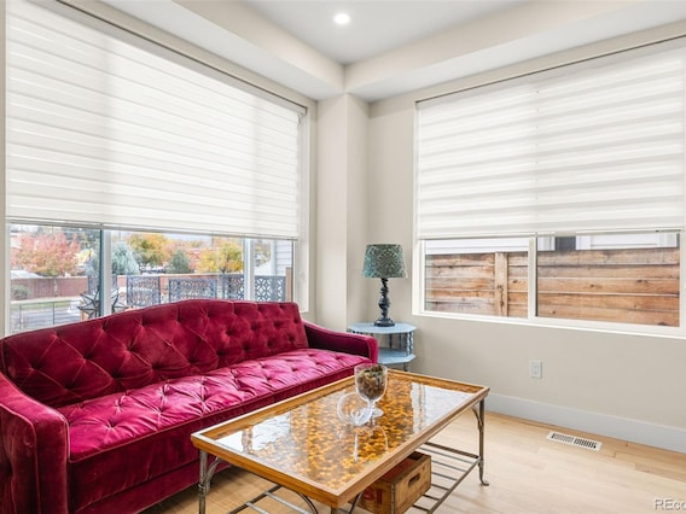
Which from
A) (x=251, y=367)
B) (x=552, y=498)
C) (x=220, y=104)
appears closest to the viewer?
(x=552, y=498)

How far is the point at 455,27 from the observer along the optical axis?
10.0 ft

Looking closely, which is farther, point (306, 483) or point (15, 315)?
point (15, 315)

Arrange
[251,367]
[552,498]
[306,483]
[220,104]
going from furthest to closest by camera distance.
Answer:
1. [220,104]
2. [251,367]
3. [552,498]
4. [306,483]

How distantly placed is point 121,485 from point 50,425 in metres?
0.38

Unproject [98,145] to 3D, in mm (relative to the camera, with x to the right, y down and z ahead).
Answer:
(-1386, -633, 2455)

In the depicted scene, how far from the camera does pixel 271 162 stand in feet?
11.6

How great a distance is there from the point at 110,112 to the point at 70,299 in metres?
1.09

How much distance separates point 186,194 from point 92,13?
111cm

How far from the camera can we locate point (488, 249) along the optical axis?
3417 mm

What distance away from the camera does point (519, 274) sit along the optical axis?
129 inches

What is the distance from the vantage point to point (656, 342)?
263 centimetres

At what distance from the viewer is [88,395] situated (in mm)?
2073

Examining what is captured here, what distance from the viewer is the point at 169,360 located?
2.45 meters

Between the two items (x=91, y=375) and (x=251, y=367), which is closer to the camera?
(x=91, y=375)

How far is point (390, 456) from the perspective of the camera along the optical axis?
1413 mm

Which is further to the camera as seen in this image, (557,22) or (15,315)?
(557,22)

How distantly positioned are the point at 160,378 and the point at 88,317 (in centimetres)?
56

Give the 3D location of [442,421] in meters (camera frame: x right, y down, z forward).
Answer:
(0.40, 0.66, 1.73)

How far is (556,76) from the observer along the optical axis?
3.03m

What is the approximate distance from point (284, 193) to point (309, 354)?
1401mm

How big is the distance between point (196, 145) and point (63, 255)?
1092mm

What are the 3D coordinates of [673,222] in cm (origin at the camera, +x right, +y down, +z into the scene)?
(203, -21, 265)
